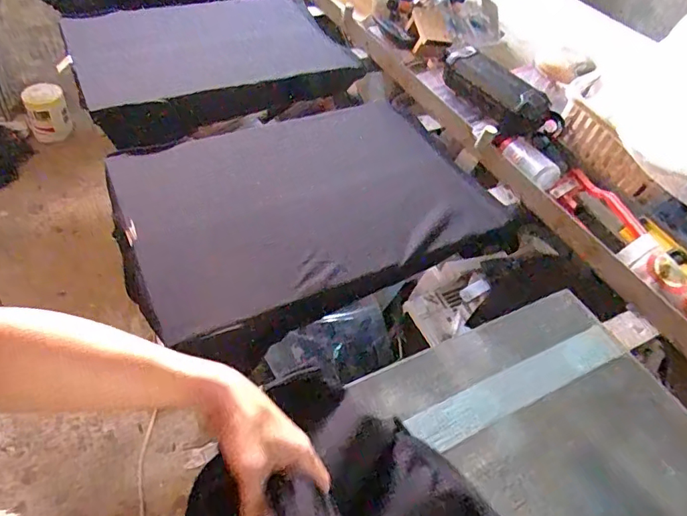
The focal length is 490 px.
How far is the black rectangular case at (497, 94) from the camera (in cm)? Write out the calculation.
Opposite edges: (458, 57), (538, 129)
Real span ~ 22.3 cm
Apparent span = sqrt((538 - 458)**2 + (129 - 57)**2) = 108 px
Depth = focal length * real span / apparent span = 490 * 22.3 / 108 = 101.2 cm
